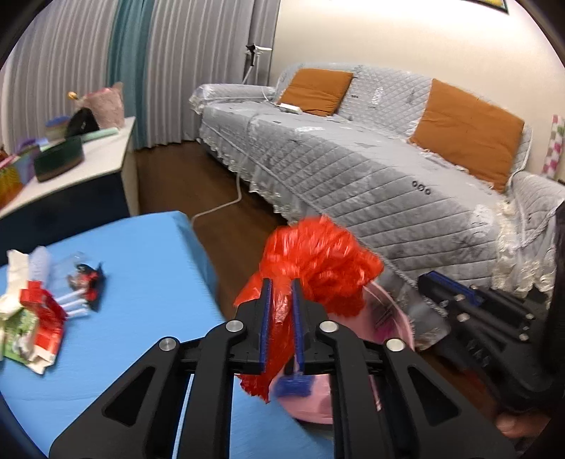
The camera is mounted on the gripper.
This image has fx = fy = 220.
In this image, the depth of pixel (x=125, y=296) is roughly 206 millimeters.
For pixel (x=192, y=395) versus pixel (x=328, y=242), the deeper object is pixel (x=328, y=242).
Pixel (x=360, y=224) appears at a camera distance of 551 millimeters.
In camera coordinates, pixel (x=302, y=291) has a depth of 102 millimeters.
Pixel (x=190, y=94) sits 1655 millimeters from the camera.
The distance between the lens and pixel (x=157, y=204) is 957 millimeters.
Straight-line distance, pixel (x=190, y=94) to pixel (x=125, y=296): 2119 millimeters.
